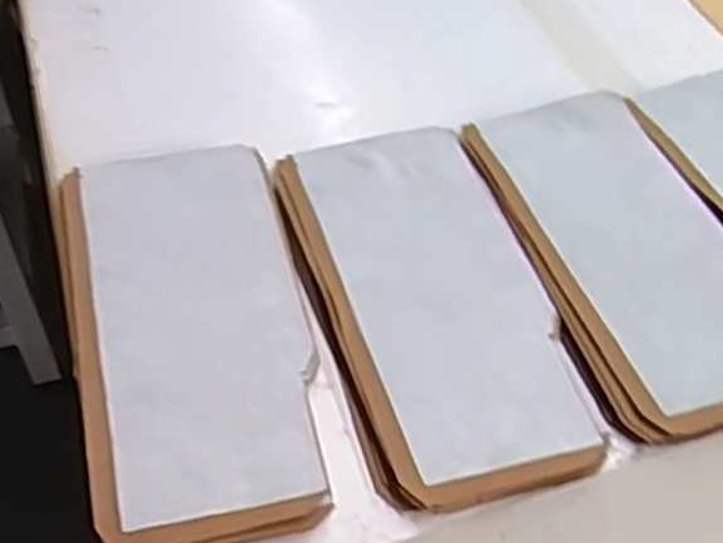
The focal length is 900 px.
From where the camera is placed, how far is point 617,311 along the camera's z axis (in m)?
0.441

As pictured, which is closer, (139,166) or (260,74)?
(139,166)

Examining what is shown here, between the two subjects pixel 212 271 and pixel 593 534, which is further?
pixel 212 271

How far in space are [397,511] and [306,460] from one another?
0.044 metres

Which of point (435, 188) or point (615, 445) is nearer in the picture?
point (615, 445)

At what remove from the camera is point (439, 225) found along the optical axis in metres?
0.477

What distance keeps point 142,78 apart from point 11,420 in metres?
0.798

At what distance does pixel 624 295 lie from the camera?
1.473 ft

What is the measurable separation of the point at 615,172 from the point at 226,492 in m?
0.280

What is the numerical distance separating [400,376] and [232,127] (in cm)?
20.7

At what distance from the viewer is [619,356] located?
424 millimetres

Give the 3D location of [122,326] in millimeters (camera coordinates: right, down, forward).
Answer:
(-112, 26, 427)

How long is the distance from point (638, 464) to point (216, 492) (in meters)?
0.186

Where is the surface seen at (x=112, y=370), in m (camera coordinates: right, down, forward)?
(-0.113, 0.045, 0.411)

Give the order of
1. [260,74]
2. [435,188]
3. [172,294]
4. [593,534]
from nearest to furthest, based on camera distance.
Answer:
[593,534] < [172,294] < [435,188] < [260,74]

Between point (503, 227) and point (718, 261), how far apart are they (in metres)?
0.113

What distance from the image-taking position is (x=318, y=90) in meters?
0.567

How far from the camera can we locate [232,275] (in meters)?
0.450

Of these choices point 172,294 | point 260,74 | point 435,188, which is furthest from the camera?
point 260,74

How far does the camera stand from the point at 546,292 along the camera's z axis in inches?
17.79

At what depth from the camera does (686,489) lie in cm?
39.1

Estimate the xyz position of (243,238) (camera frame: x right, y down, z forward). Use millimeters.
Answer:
(-60, -17, 465)

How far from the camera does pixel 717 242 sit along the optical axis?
0.476 metres
